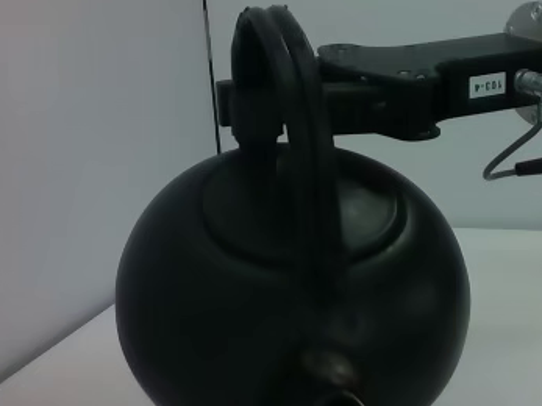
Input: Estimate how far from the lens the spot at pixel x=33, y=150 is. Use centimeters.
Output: 65.4 centimetres
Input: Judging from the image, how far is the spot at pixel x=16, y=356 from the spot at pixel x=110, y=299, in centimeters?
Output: 11.2 centimetres
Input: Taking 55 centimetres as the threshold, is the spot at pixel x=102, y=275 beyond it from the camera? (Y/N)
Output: Y
